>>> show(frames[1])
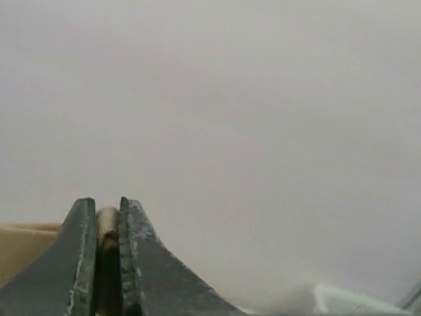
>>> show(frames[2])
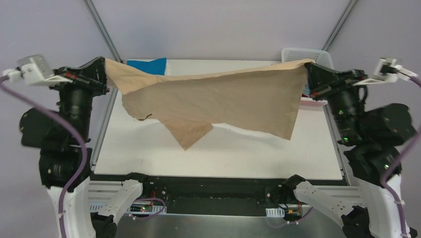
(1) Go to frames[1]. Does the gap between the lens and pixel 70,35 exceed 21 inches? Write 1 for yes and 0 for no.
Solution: 1
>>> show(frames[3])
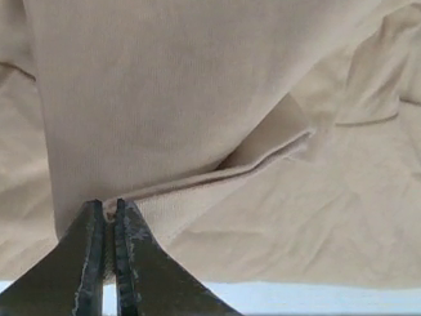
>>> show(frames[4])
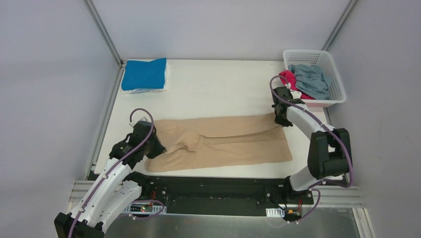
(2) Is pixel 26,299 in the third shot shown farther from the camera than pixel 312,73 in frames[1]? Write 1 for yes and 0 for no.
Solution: 0
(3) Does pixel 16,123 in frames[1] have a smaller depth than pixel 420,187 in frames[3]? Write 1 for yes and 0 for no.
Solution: 0
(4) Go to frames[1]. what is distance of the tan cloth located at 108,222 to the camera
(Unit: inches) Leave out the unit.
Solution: 4.8
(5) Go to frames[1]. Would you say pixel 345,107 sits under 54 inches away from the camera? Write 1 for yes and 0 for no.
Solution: 1
